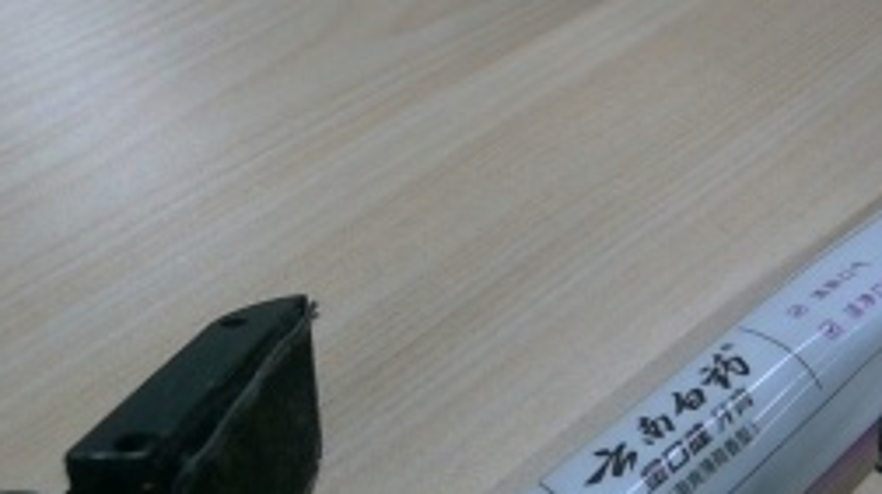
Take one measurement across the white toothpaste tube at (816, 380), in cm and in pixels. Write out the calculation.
Physical size ~ 2.7 cm
Edge pixels: (756, 309), (860, 432)
Size in the image = sqrt((860 - 756)**2 + (432 - 309)**2) = 161 px
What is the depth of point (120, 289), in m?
0.17
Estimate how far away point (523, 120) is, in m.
0.20
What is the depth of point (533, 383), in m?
0.15
